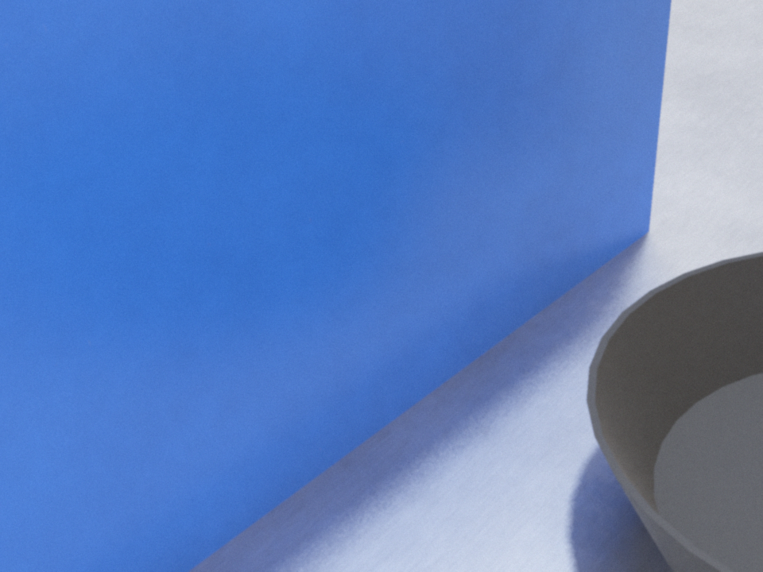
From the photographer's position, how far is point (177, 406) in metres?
0.451

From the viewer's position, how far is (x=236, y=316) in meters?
0.460

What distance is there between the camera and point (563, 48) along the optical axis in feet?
1.871

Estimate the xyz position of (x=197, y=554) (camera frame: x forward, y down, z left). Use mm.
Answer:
(485, 93, 64)

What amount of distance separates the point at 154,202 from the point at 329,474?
15.8cm

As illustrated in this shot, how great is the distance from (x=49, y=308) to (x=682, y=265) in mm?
357

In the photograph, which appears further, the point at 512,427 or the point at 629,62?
the point at 629,62

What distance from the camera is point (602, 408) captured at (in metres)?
0.496

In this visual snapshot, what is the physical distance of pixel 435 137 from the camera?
1.700 ft

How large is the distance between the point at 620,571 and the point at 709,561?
0.217 ft

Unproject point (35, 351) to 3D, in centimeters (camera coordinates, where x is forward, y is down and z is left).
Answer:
(39.5, 1.9, 9.8)

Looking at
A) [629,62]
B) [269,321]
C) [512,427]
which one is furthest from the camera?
[629,62]

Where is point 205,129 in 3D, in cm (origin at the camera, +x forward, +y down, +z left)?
(42.0, -4.7, 5.3)

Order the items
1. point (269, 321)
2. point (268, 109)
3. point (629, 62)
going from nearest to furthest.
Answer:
point (268, 109) < point (269, 321) < point (629, 62)

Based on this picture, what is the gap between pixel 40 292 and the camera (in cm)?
38.9

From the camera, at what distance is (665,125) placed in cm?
80.1

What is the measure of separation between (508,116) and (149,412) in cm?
19.8

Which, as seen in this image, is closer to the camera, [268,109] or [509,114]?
[268,109]

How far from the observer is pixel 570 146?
1.971ft

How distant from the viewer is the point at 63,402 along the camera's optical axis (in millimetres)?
410

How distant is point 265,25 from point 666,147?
0.398m

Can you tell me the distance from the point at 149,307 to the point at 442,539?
0.143 metres
